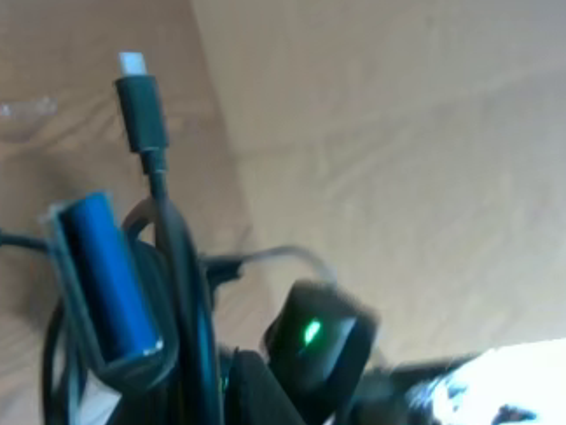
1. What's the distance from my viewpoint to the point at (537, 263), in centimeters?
92.9 centimeters
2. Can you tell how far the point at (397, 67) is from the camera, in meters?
0.905 meters
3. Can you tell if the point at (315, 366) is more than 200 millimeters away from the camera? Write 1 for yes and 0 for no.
1
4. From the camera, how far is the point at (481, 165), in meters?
0.914 meters
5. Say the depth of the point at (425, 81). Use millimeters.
901 millimeters
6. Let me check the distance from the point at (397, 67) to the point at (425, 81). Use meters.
0.047 meters
